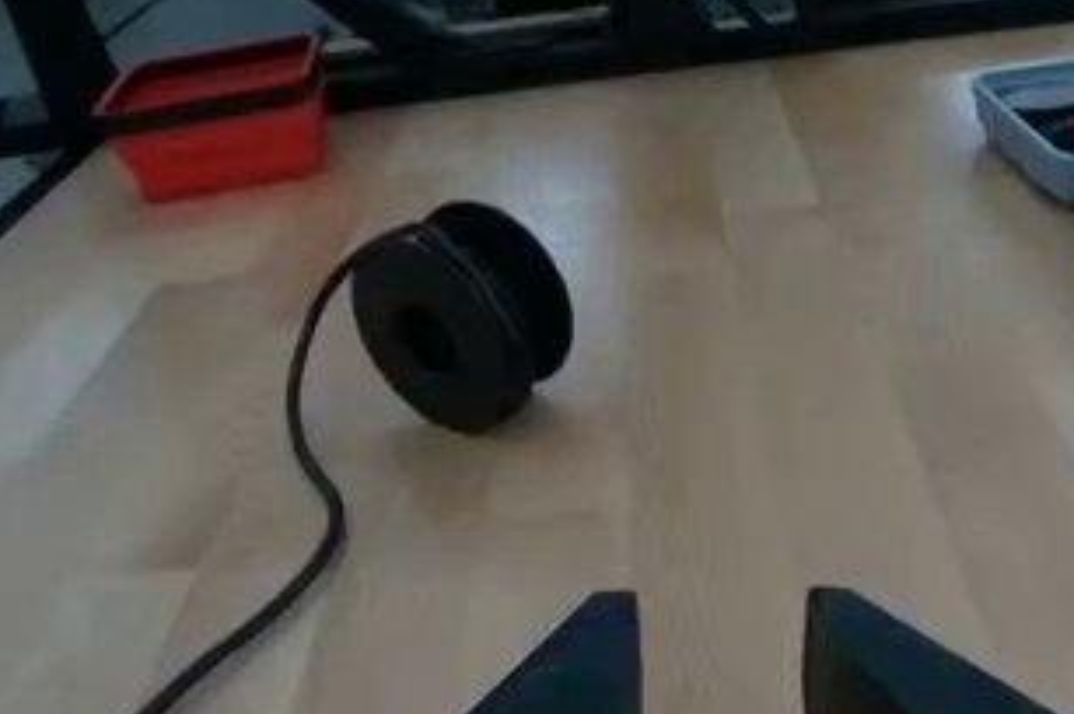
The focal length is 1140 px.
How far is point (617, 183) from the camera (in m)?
0.553
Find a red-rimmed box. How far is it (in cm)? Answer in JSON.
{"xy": [215, 124], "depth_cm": 59.4}
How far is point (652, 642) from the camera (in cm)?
28.9
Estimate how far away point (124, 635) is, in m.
0.318
